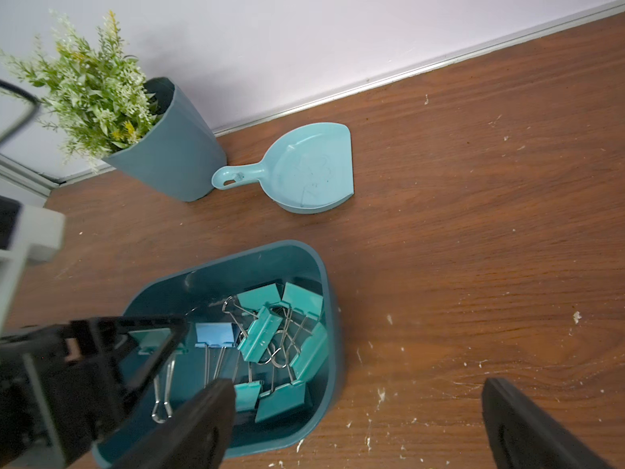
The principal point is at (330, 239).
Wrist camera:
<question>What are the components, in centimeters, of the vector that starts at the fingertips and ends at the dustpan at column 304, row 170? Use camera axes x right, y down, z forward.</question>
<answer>(-5.7, -14.8, 30.8)</answer>
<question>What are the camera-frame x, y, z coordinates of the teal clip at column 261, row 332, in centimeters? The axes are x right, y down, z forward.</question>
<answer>(-8.8, 9.3, 29.3)</answer>
